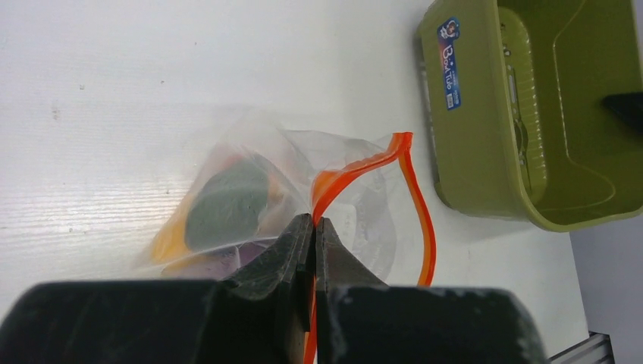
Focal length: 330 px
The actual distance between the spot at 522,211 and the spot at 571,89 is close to 308 millimeters.
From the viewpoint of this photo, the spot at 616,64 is 492 millimeters away.
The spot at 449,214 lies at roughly 536 millimeters from the camera.
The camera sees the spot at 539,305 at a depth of 605 millimeters.
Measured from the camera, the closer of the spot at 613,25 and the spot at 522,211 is the spot at 522,211.
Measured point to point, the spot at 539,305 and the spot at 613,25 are 480 millimeters apart.
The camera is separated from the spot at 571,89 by 547 millimeters.
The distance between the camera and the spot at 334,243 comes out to 110 millimeters.
